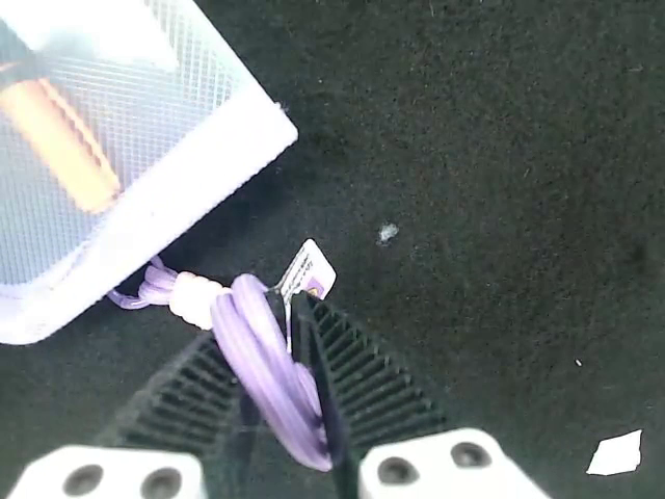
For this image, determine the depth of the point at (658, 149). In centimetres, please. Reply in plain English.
In camera coordinates, the point at (658, 149) has a depth of 17 cm.
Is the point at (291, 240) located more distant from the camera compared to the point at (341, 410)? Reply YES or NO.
YES
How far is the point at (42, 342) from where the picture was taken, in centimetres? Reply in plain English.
The estimated depth of the point at (42, 342) from the camera is 17 cm.
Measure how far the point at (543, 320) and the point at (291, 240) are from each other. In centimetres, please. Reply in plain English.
Measured in 3D, the distance from the point at (543, 320) to the point at (291, 240) is 11 cm.
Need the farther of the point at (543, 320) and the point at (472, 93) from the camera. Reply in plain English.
Seen from the camera, of the point at (543, 320) and the point at (472, 93) the further one is the point at (543, 320).
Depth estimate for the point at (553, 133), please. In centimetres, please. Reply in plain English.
In this image, the depth of the point at (553, 133) is roughly 17 cm.
